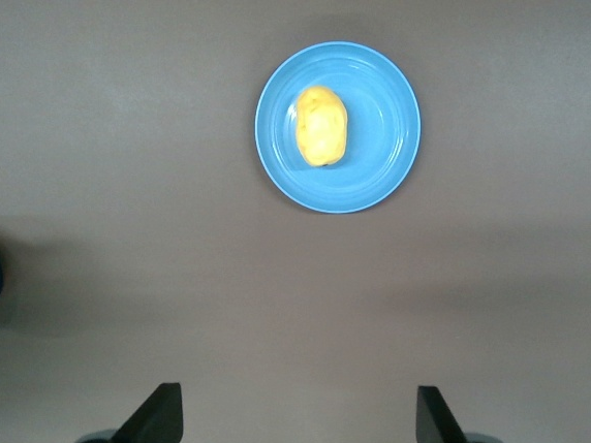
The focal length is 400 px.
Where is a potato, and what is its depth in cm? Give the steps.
Pixel: (320, 108)
Opposite edges: (321, 86), (321, 165)
Span in the image = 165 - 86 = 79 px
True span ≈ 9.0 cm
Depth = focal length × true span / span in the image = 400 × 9.0 / 79 = 45.6 cm
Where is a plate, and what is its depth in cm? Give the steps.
Pixel: (375, 92)
Opposite edges: (337, 41), (337, 213)
Span in the image = 213 - 41 = 172 px
True span ≈ 20.4 cm
Depth = focal length × true span / span in the image = 400 × 20.4 / 172 = 47.4 cm
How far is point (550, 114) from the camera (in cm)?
50.0
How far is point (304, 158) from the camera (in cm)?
47.9
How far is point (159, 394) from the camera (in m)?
0.136
